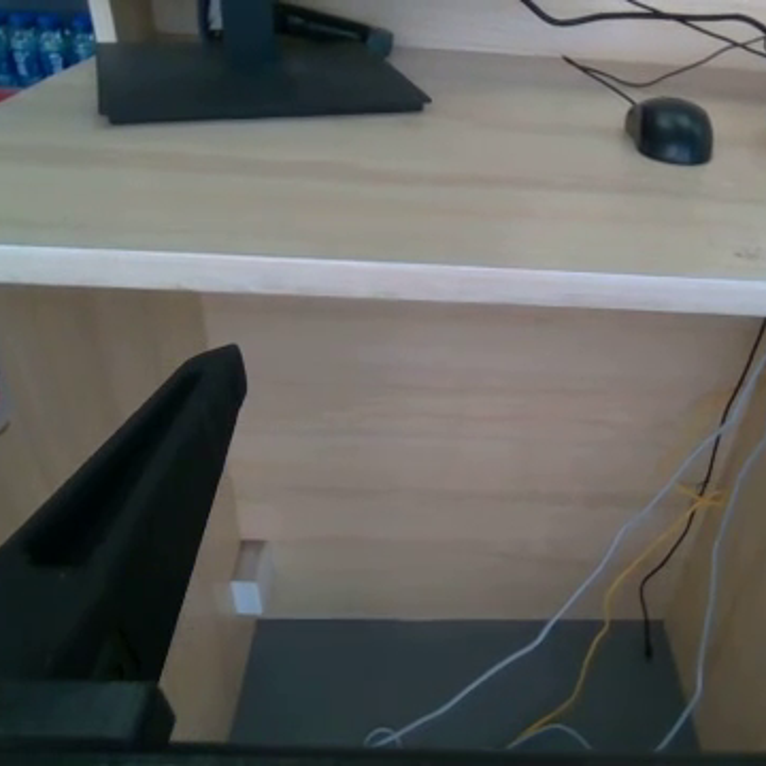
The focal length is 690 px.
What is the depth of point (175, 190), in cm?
37.4
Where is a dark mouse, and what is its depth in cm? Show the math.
Position in the image: (667, 120)
Endpoints: (628, 131), (711, 131)
Size in pixels = 711 - 628 = 83 px
Physical size: about 5.4 cm
Distance = focal length * physical size / size in pixels = 690 * 5.4 / 83 = 44.9 cm
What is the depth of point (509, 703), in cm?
112.1
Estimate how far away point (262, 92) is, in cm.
48.5
